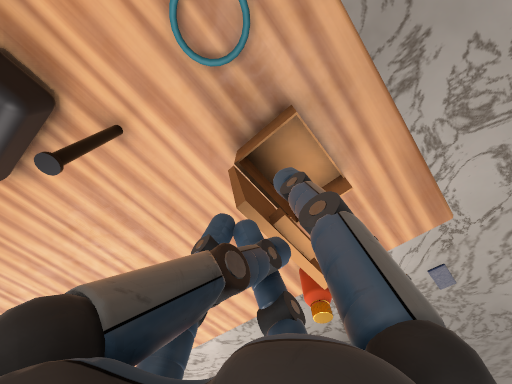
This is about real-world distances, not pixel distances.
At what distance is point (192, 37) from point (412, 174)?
439 millimetres

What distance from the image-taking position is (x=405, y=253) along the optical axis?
1.533 metres

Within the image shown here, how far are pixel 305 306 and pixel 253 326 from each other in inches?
20.12

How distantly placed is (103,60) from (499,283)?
8.459 feet

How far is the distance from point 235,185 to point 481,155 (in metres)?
1.515

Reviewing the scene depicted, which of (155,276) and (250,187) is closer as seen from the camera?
(155,276)

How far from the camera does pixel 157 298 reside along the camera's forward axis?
61 millimetres

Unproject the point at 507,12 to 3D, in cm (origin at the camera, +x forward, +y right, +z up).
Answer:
(88.8, 98.4, 70.2)

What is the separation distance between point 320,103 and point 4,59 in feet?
1.512

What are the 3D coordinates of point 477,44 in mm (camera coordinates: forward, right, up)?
(941, 918, 611)

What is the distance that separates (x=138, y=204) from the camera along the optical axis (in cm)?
46.5

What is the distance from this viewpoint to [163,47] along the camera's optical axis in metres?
0.329

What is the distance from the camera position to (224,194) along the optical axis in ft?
1.481

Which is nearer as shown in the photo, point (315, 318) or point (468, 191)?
point (315, 318)

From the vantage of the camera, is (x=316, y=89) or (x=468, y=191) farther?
(x=468, y=191)

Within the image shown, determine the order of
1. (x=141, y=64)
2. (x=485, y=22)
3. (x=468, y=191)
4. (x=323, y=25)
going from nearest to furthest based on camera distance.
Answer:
(x=323, y=25) → (x=141, y=64) → (x=485, y=22) → (x=468, y=191)

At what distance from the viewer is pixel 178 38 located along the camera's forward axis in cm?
31.5

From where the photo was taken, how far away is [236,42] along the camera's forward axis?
325 mm

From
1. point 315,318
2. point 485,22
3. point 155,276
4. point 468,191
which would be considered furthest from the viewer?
point 468,191

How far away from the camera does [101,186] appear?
17.50 inches

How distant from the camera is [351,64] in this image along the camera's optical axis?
0.337 m

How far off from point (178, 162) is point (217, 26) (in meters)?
0.222

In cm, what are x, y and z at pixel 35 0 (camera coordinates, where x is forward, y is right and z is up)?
(30.3, -29.4, 25.6)
